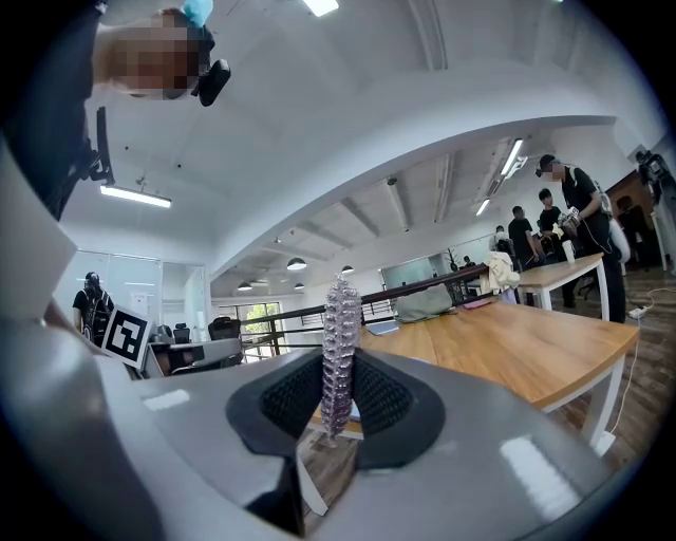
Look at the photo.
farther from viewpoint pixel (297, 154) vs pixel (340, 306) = pixel (297, 154)
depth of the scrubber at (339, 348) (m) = 0.09
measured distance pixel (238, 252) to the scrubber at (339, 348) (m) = 2.97
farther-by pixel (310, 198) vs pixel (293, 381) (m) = 1.70
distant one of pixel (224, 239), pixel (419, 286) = pixel (224, 239)
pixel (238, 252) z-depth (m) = 2.49
